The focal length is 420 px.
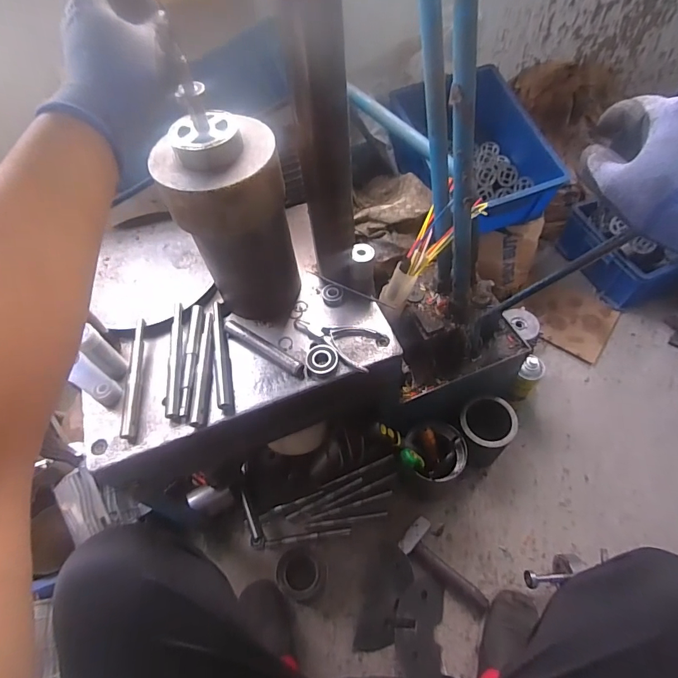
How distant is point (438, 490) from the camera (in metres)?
0.91

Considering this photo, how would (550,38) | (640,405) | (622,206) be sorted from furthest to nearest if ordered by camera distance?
1. (550,38)
2. (640,405)
3. (622,206)

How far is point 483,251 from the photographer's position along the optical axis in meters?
1.10

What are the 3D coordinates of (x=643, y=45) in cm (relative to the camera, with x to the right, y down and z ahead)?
(99.6, -96.1, 137.7)

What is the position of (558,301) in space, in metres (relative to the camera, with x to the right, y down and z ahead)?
(0.626, -0.107, 1.196)

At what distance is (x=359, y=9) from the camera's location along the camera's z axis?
0.91m

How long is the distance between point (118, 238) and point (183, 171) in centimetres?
36.0

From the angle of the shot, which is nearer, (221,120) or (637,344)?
(221,120)

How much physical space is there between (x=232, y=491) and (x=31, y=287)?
0.73m

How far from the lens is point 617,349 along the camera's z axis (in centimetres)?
109.6

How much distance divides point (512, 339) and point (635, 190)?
1.851 feet

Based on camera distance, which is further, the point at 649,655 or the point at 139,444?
the point at 139,444

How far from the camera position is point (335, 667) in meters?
0.77

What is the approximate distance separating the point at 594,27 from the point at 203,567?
1687 mm

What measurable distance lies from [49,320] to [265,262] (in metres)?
0.36

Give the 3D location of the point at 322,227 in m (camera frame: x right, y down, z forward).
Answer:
(-0.023, -0.157, 0.590)

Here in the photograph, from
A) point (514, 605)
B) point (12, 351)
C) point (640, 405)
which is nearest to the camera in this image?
point (12, 351)

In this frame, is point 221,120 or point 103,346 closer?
point 221,120

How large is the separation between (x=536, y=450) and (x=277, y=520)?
1.958 feet

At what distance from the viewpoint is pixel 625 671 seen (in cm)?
39.0

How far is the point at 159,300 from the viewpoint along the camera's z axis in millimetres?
682

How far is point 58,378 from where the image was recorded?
0.905ft

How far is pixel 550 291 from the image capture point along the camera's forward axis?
3.975 feet
